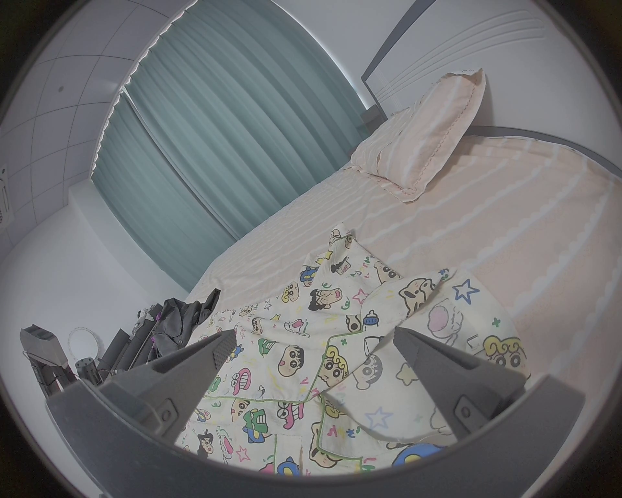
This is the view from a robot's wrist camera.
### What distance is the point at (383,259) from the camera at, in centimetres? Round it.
26

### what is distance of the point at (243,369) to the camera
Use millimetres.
241

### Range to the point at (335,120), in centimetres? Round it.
121

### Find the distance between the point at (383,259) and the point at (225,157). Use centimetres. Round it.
164

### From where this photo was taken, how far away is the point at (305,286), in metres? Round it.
0.32

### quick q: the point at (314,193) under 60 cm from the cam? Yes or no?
no

